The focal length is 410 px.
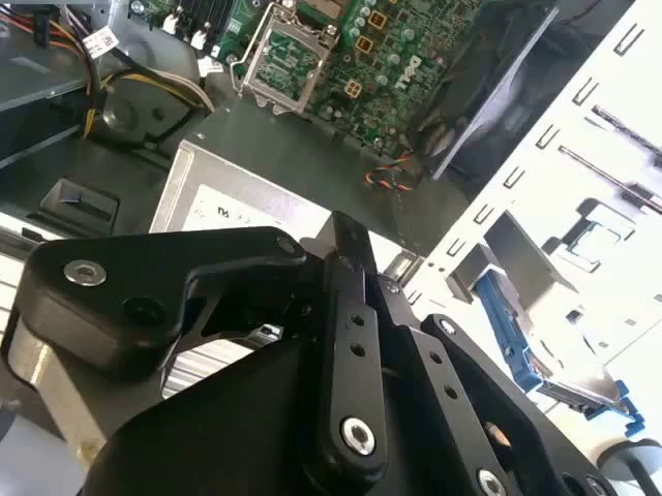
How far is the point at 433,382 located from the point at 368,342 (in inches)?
0.60

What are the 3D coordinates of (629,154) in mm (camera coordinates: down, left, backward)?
(-80, -259, -350)

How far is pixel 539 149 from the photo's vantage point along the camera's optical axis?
184 mm

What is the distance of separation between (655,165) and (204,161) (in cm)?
38.0

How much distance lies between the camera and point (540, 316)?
0.889 ft

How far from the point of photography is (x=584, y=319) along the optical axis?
1.511ft

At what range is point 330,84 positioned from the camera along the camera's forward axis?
0.32 meters

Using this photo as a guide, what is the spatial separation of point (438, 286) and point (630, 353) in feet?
1.36

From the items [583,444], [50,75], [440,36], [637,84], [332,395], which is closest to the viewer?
[332,395]

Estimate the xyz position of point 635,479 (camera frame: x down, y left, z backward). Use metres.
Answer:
(1.182, -1.549, -2.060)

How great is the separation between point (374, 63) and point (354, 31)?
29mm

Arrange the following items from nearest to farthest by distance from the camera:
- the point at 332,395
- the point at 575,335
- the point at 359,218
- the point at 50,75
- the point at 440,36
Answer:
the point at 332,395 → the point at 359,218 → the point at 50,75 → the point at 440,36 → the point at 575,335

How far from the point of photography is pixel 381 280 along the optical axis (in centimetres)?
12.5

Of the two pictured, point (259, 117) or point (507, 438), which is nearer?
point (507, 438)

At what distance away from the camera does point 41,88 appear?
0.25 meters

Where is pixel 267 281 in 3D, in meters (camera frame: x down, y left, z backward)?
(0.009, 0.016, -0.105)

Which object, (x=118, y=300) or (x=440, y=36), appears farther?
(x=440, y=36)

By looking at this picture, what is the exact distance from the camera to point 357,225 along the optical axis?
15.4 cm

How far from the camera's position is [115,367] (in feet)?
0.21

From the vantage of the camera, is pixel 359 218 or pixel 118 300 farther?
pixel 359 218

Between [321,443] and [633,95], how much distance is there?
0.40 m

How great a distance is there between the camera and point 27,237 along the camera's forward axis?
218mm

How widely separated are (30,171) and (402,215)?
24.2cm
